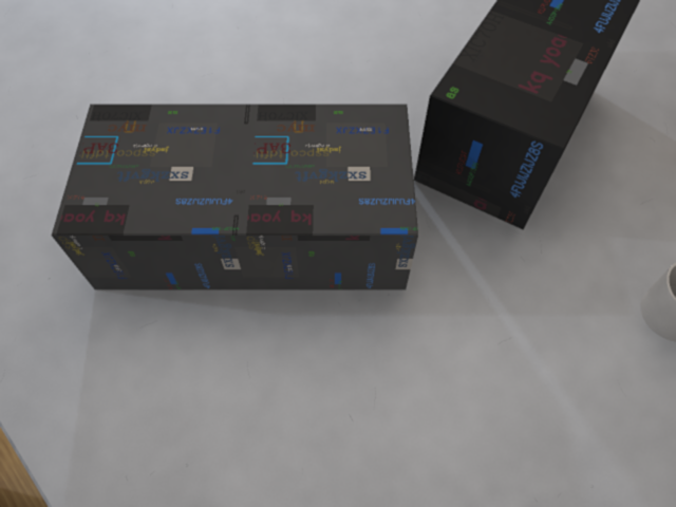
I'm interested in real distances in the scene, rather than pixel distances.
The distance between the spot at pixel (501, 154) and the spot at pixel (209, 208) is 179 millimeters.
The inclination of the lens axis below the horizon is 60 degrees.
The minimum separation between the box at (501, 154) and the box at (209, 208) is 11 millimeters.
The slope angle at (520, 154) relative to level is 90 degrees.
